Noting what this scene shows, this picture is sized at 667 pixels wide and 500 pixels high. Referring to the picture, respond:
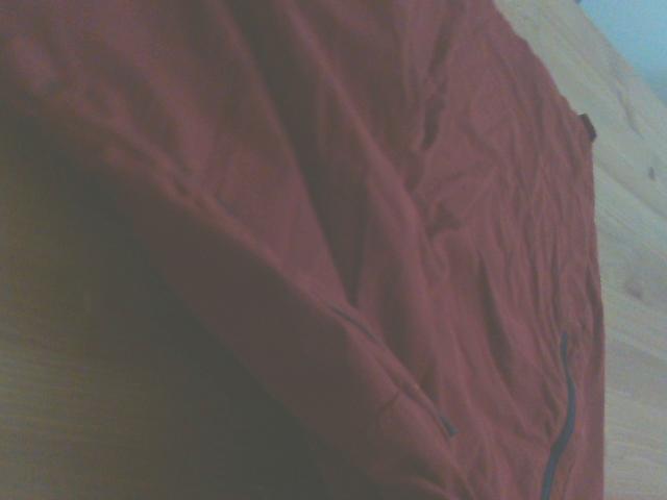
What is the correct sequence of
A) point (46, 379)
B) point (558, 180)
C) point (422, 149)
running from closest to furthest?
point (46, 379)
point (422, 149)
point (558, 180)

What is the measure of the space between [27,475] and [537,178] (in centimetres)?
37.7

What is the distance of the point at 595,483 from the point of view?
416mm

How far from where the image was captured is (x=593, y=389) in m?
0.44

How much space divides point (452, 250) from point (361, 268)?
8.8cm

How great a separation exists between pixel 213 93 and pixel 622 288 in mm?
400

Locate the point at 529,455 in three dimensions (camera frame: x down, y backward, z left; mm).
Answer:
(116, -369, -116)

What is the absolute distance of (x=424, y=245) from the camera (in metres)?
0.34

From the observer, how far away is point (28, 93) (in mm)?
208

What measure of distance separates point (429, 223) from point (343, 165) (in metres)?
0.08

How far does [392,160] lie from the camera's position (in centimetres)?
34.1

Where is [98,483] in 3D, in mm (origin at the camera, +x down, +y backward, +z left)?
(71, -200, 73)

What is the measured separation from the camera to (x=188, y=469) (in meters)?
0.22

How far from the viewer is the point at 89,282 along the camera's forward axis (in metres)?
0.21

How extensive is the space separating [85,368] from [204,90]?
121mm

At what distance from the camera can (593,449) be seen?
42.5cm

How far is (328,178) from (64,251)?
126mm

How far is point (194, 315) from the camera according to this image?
23.4 cm

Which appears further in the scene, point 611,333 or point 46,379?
point 611,333

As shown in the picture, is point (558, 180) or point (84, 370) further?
point (558, 180)

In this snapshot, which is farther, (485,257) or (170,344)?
(485,257)

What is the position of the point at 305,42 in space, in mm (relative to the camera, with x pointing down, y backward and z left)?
(-101, -297, 12)

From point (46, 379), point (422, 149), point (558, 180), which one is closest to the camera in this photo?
point (46, 379)
